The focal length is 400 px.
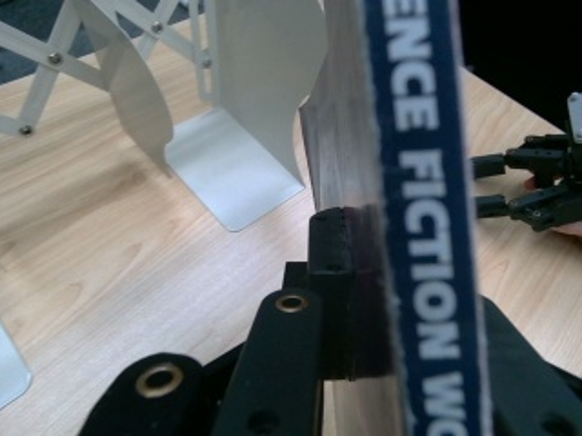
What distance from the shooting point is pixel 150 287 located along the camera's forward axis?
0.30 m

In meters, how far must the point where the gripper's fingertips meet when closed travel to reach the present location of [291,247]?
0.23

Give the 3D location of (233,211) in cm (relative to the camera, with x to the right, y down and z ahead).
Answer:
(-5.0, -0.6, 35.1)

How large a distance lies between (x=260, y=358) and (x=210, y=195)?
30.6 centimetres

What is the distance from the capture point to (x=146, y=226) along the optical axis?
334 mm

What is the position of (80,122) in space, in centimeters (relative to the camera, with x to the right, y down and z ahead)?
(-20.0, -9.1, 38.9)

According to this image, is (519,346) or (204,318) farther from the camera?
(204,318)

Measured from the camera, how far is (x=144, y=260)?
31.7 cm

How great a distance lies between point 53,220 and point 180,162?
0.11 metres

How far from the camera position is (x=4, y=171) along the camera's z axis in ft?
1.15

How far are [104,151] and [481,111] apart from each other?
42.0cm

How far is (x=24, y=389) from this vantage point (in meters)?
0.26

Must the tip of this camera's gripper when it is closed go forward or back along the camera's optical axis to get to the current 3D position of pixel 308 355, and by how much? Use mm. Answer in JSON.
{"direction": "back", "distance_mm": 52}

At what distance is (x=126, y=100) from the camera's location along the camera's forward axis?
30.4 centimetres

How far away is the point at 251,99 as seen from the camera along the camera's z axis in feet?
1.19

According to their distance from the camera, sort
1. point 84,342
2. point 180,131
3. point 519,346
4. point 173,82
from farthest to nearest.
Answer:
point 173,82 → point 180,131 → point 84,342 → point 519,346

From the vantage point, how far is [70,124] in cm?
38.7

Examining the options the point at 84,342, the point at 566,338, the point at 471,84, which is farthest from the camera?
the point at 471,84

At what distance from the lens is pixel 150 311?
29.6 cm

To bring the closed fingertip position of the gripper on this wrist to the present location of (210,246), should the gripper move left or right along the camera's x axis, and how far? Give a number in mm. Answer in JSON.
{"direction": "left", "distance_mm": 83}

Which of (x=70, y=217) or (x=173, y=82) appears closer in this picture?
(x=70, y=217)

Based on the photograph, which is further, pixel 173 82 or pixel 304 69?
pixel 173 82

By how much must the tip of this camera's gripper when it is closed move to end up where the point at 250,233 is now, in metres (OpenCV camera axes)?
(-0.051, 0.006, 0.228)

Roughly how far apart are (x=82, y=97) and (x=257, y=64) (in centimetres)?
19.7

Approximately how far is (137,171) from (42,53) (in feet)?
0.38

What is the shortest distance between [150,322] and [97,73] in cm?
19.5

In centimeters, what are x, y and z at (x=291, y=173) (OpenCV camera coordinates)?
(0.1, -4.2, 37.7)
